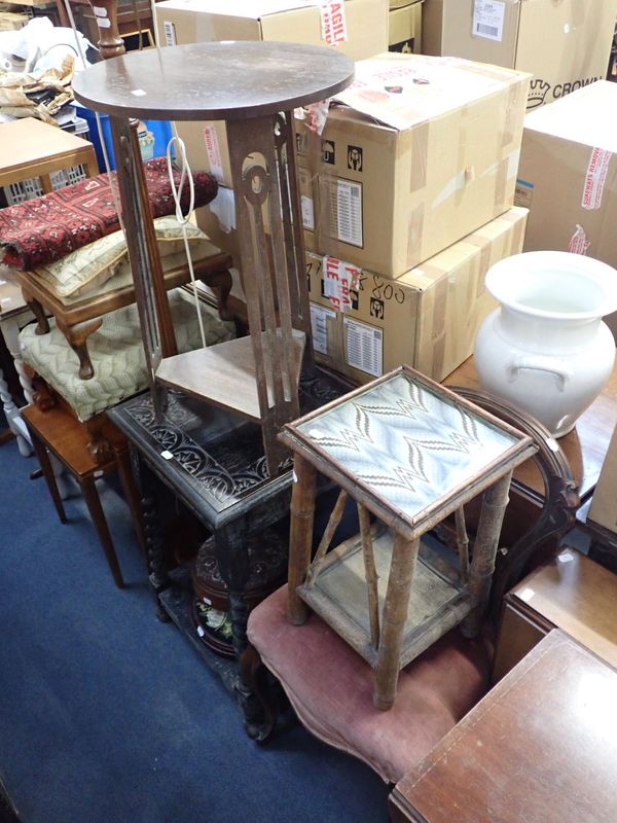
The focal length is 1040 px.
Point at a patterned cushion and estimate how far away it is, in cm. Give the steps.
Pixel: (114, 353)
Endpoints: (38, 373), (229, 322)
Apparent size = sqrt((229 - 38)^2 + (373 - 322)^2) = 198 px
True size ≈ 43.4 cm
Depth = focal length * true size / apparent size = 1040 * 43.4 / 198 = 228.0 cm
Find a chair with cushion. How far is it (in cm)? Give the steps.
Pixel: (427, 677)
Endpoints: (257, 739), (575, 492)
Apparent size = sqrt((575 - 257)^2 + (739 - 492)^2) = 403 px
True size ≈ 67.2 cm
Depth = focal length * true size / apparent size = 1040 * 67.2 / 403 = 173.4 cm
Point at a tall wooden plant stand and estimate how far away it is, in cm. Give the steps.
Pixel: (258, 206)
Endpoints: (209, 45), (270, 474)
Apparent size = sqrt((270 - 209)^2 + (474 - 45)^2) = 433 px
True size ≈ 70.3 cm
Depth = focal length * true size / apparent size = 1040 * 70.3 / 433 = 168.8 cm
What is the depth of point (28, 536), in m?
2.700
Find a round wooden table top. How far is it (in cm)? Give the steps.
Pixel: (213, 80)
Endpoints: (73, 88), (353, 72)
Apparent size = sqrt((353 - 73)^2 + (88 - 72)^2) = 280 px
True size ≈ 42.4 cm
Depth = focal length * true size / apparent size = 1040 * 42.4 / 280 = 157.5 cm
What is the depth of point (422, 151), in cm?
179.1
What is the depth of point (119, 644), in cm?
238.1
